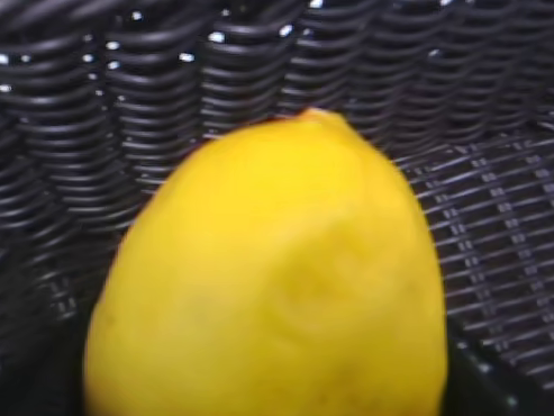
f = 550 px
If you stretched a string from point (469, 413) straight to point (52, 350), how long would it be? Use a full sentence.
The straight-line distance between point (469, 413) and point (52, 350) is 7.9 cm.
Say the depth of point (34, 407). Use a full sentence.
The camera is separated from point (34, 407) by 9.3 cm.
Report the depth value at point (52, 350). Use a full sentence.
The range from the camera to point (52, 350) is 10.2 cm.
Tell me how far into the scene point (459, 380) sits, measured from the camera. Use a full sentence.
The depth of point (459, 380) is 10.9 cm.
What is the depth value of point (469, 413)? Use a full sentence.
The scene depth at point (469, 413) is 10.6 cm.
